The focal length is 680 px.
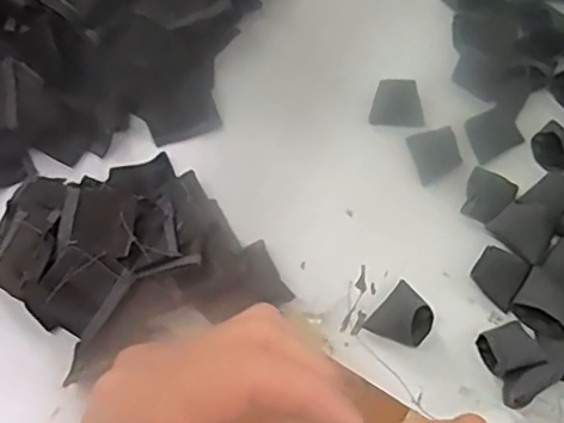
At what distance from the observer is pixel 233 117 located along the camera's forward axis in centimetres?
54.2

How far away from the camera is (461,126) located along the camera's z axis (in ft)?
1.713

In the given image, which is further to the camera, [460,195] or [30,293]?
[460,195]

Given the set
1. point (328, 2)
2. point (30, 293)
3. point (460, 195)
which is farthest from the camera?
point (328, 2)

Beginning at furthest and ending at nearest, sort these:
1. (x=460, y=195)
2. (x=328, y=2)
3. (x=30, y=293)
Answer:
(x=328, y=2), (x=460, y=195), (x=30, y=293)

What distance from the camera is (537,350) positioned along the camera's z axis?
16.73 inches

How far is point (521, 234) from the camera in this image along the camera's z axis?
0.477m

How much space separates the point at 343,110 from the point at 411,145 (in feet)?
0.204

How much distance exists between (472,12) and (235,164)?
24.8 centimetres

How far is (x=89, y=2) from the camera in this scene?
1.688 ft

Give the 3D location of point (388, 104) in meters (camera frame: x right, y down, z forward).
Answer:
(0.085, -0.084, 0.535)

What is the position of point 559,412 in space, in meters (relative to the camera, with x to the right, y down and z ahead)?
(0.180, 0.130, 0.434)

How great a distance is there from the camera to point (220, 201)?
0.502 meters

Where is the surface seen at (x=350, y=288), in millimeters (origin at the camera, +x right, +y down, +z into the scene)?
(48, 54, 474)

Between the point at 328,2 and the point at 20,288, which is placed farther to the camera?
the point at 328,2

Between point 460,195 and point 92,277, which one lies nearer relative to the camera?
point 92,277

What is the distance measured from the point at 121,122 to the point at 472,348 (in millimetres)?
309

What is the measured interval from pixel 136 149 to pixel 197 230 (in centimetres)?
9.7

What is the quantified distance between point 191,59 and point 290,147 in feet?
0.333

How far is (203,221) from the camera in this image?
19.09 inches

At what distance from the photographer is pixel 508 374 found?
42.6 cm

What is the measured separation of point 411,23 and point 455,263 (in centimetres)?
22.8

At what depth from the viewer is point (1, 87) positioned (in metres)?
0.509
